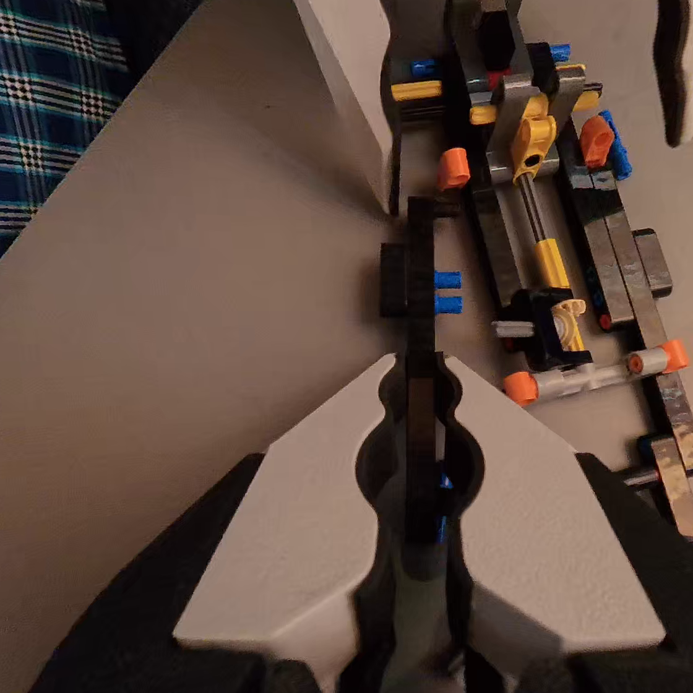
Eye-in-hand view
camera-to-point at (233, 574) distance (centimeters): 7
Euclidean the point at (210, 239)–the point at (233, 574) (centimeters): 12
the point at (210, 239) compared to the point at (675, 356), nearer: point at (675, 356)
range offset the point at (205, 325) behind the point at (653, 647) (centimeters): 11
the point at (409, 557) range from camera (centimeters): 14
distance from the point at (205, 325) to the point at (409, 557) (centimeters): 9
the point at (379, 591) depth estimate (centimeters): 7
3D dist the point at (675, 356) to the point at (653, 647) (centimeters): 10
